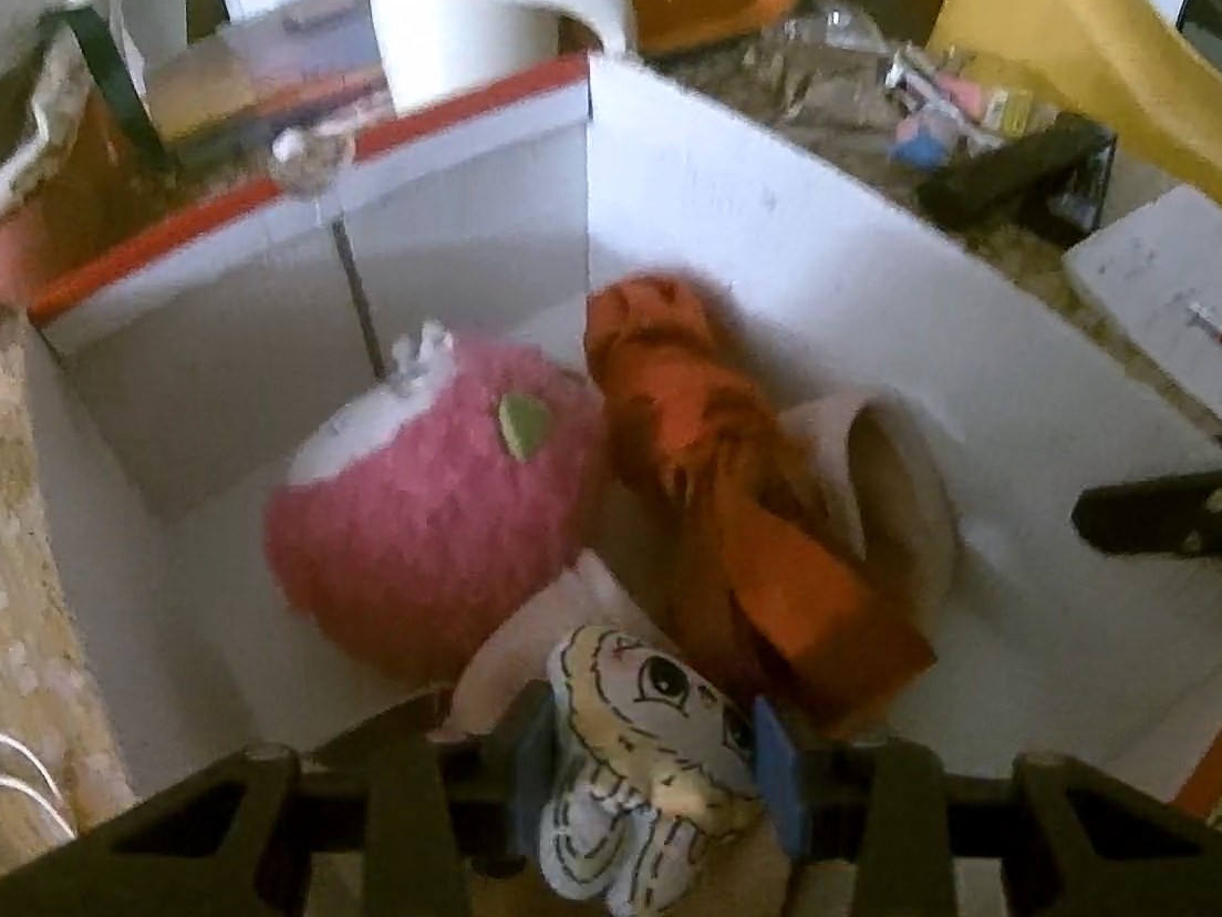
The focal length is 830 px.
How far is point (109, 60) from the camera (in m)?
0.261
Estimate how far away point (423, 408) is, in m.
0.187
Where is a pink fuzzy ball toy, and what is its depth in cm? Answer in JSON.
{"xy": [451, 493], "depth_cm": 17.6}
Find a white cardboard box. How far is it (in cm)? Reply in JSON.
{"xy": [186, 363], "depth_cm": 22.5}
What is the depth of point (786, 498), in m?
0.201
